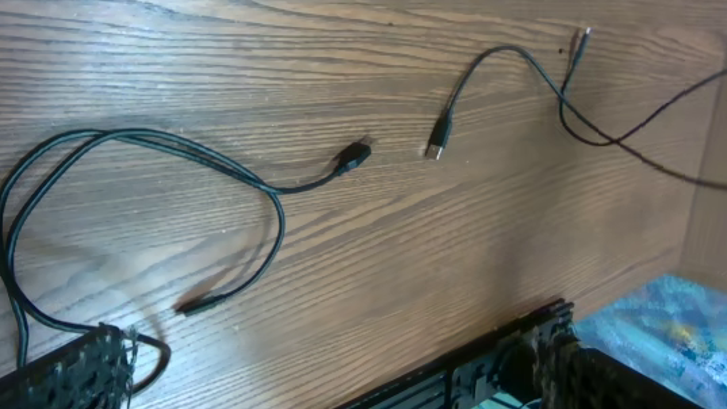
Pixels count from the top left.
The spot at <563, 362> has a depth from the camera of 0.091 m.
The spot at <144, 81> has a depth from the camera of 0.266 m.
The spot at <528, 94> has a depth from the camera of 0.489 m.
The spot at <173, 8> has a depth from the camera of 0.265 m.
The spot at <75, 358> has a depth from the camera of 0.075 m.
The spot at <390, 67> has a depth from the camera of 0.373 m.
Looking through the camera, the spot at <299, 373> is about 0.398 m away.
